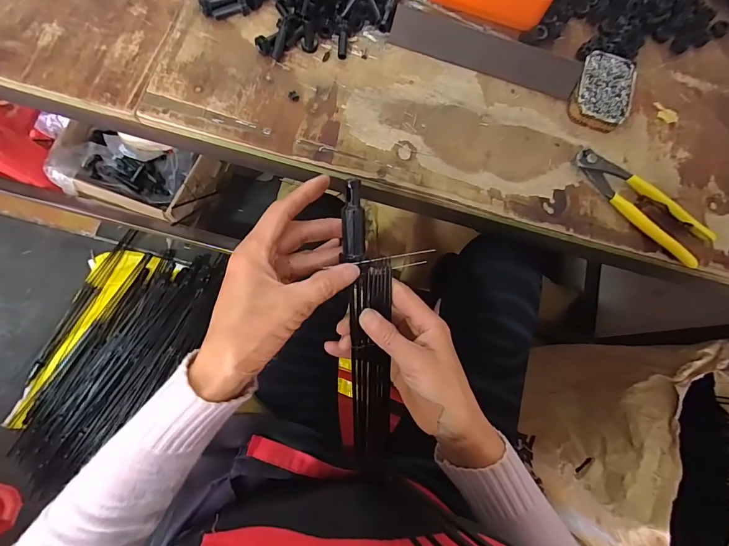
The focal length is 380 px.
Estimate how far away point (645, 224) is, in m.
0.391
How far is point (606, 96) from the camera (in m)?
0.419
